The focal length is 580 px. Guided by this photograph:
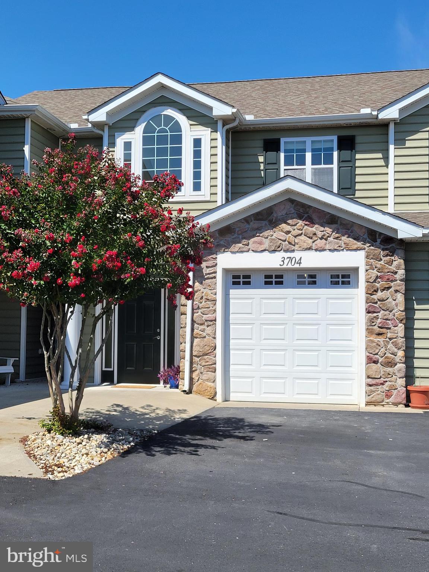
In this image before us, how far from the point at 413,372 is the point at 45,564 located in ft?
29.3

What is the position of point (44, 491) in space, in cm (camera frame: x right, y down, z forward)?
(-172, 209, 587)

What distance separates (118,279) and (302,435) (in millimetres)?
3602

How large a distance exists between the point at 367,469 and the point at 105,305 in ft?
13.5

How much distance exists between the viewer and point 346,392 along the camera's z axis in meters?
11.3

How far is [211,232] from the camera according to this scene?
11719 millimetres

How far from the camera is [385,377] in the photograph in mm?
11000

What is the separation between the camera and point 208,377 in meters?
11.5

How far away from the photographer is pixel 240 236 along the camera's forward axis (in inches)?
457

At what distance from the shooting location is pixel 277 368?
11.6 metres

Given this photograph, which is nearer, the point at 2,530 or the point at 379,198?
the point at 2,530

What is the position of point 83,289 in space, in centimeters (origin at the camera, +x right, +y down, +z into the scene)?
(-168, 4, 744)

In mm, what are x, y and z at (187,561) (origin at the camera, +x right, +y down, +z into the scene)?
(-202, 2035, 4266)

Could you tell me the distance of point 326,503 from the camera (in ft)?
18.5

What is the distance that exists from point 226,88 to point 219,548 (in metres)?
14.4

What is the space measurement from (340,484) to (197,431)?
3008 mm

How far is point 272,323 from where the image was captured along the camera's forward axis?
1160 cm

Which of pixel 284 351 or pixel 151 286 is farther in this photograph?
pixel 284 351

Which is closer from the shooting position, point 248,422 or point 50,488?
point 50,488

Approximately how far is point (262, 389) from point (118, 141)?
22.1 ft

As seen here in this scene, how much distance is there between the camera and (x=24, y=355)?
45.2 feet

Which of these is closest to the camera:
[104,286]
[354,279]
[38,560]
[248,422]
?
[38,560]

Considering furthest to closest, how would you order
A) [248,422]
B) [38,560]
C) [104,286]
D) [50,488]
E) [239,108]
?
[239,108], [248,422], [104,286], [50,488], [38,560]
